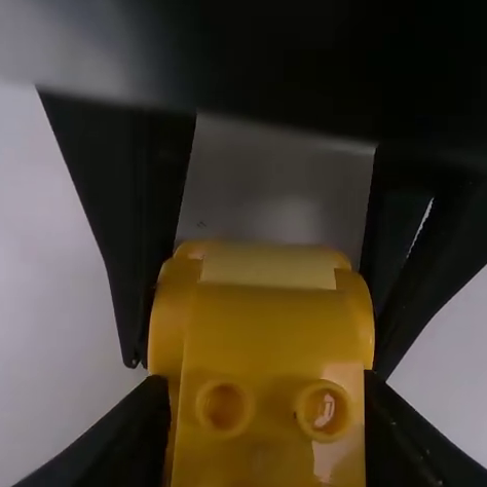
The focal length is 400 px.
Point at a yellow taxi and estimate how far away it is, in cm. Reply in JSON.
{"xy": [271, 340], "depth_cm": 7.9}
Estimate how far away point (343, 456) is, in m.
0.073
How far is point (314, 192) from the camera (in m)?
0.140
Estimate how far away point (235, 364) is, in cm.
7.7
